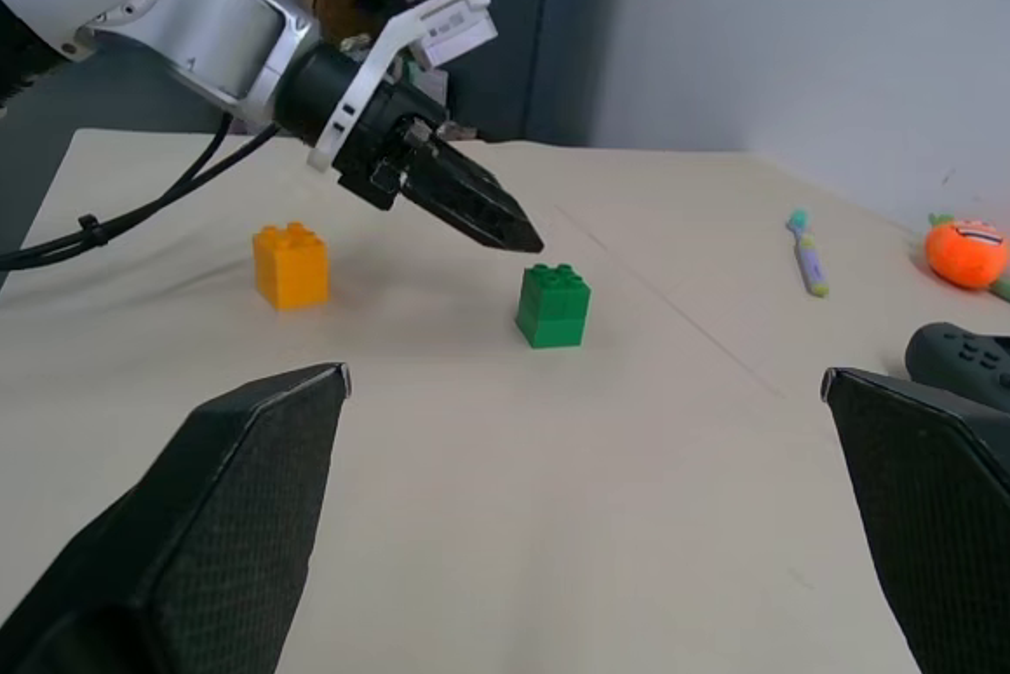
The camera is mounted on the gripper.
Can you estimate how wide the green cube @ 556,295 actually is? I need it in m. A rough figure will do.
Around 0.04 metres across.
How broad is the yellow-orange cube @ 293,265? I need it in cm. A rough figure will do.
Just about 4 centimetres.
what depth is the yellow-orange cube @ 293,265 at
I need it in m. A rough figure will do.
Its depth is about 0.37 metres.
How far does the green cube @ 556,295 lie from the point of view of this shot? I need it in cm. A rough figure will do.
38 centimetres or so.
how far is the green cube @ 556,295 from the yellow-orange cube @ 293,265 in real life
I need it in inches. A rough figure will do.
Just about 6 inches.
